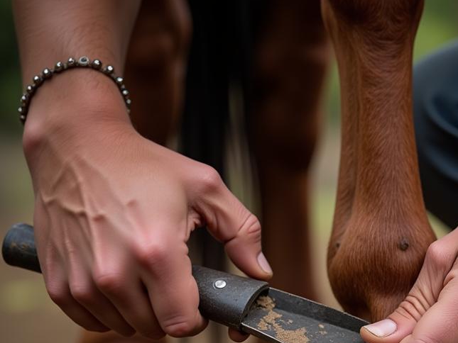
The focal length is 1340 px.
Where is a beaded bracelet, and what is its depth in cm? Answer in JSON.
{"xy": [65, 67], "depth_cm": 87.9}
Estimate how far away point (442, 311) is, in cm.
78.4
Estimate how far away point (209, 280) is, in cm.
84.1
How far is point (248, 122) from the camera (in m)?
1.306
